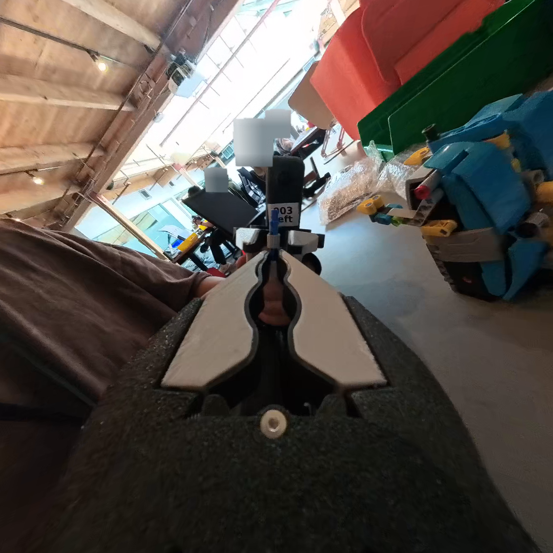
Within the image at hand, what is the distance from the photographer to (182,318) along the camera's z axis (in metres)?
0.085

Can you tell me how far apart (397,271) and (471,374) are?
131mm

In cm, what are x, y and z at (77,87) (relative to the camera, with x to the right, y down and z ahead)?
(-303.3, -288.4, 353.4)

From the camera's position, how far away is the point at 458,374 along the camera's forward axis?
6.10 inches

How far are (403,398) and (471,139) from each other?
14.7 cm

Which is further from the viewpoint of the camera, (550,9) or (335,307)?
(550,9)

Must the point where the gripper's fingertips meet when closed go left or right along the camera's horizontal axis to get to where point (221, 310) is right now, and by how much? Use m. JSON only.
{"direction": "left", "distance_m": 0.020}

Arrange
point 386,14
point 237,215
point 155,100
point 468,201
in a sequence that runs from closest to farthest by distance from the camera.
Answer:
point 468,201 < point 386,14 < point 237,215 < point 155,100

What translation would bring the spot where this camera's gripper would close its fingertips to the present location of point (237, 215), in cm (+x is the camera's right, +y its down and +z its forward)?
(-24.2, -37.0, 130.1)

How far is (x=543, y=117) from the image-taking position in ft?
0.386

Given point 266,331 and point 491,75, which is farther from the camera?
point 491,75

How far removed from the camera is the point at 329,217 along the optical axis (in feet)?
1.616

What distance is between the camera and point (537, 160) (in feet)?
0.399

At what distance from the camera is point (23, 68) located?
9.184 ft

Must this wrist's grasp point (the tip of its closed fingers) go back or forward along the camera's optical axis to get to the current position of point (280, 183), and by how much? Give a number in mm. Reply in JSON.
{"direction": "forward", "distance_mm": 123}

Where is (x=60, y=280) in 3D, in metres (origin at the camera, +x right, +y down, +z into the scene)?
(-0.296, 0.005, 0.319)

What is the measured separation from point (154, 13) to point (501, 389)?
18.221 ft

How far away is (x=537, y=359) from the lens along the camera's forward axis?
0.442ft

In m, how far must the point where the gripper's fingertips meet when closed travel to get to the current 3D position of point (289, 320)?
0.136

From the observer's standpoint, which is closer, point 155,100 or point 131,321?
point 131,321

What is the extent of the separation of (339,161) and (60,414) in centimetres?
96.6

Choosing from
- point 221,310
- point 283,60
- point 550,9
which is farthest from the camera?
point 283,60

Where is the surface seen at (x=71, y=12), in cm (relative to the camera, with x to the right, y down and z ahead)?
(-238.1, -306.6, 269.2)

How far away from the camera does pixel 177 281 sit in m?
0.448

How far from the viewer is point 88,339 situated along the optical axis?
0.950 ft

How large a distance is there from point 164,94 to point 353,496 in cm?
598.8

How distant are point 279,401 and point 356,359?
178mm
